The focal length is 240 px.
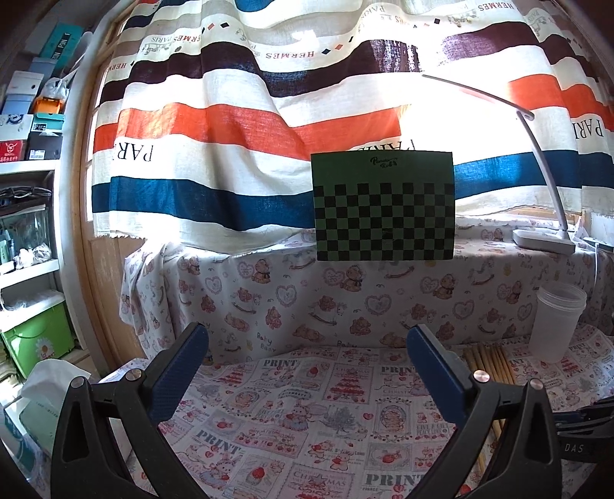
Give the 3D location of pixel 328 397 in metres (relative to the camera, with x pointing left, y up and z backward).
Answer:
(-0.026, -0.162, -0.235)

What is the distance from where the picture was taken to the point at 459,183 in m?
0.347

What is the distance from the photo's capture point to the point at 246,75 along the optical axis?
0.274m

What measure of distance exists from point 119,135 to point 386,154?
0.461 metres

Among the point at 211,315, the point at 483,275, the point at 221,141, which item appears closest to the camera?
the point at 483,275

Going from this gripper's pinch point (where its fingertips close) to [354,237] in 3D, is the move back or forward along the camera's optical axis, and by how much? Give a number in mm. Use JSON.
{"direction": "forward", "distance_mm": 145}

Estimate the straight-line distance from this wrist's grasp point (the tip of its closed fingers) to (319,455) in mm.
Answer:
147

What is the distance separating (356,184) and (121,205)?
1.325ft

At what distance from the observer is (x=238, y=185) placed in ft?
1.095

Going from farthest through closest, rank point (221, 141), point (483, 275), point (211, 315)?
point (211, 315) → point (221, 141) → point (483, 275)

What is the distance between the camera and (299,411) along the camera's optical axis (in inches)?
8.43

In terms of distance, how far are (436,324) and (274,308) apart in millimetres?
243

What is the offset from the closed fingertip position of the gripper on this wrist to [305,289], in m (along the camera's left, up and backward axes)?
(0.000, -0.012, -0.193)

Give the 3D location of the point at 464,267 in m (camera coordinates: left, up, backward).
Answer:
(-0.217, -0.015, -0.268)

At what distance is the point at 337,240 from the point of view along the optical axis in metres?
0.282

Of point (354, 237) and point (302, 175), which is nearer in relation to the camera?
point (354, 237)

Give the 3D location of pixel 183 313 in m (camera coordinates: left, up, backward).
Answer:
(0.221, -0.103, -0.378)

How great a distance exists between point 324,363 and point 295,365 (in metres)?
0.041

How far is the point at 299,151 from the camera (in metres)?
0.329

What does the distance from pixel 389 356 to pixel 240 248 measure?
27.2cm

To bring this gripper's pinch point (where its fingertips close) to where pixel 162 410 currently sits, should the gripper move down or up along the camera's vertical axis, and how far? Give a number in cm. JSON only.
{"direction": "down", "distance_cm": 1.9}

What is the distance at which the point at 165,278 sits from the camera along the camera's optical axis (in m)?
0.384

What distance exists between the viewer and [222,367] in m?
0.344

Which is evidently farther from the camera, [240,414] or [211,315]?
[211,315]

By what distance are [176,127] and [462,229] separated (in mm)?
528

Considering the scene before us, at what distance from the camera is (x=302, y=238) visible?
39.2 cm

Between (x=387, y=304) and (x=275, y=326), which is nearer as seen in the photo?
(x=387, y=304)
